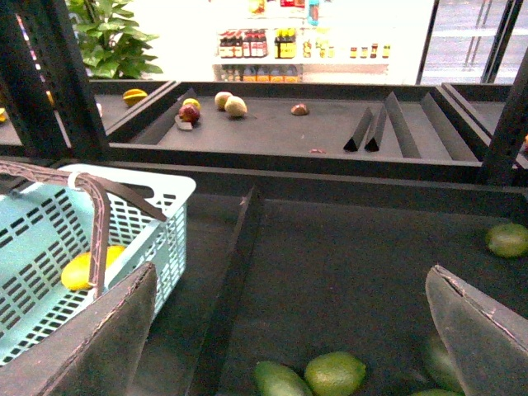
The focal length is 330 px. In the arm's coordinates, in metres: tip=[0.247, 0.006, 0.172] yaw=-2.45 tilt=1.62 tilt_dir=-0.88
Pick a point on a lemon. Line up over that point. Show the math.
Lemon: pixel (334, 374)
Going straight down, the gripper lands: below the image
Offset right in the image ≈ 0.073 m
Offset up in the image ≈ 0.197 m
Image right, in the arm's axes = (cos(yaw), sin(yaw)) = (cos(-2.45), sin(-2.45)) = (-0.770, -0.638)
Image up, in the arm's axes = (-sin(yaw), cos(yaw)) = (0.638, -0.770)
Move = offset right * image right + offset up * image up = 0.073 * (-0.770, -0.638) + 0.197 * (0.638, -0.770) = (0.069, -0.198) m
Target = tip + move = (0.247, 0.006) + (0.069, -0.198) = (0.316, -0.192) m
Length of the move = sqrt(0.069^2 + (-0.198)^2) = 0.210 m
Lined up before moving (within 0.02 m)? 0.210 >= 0.02, so no
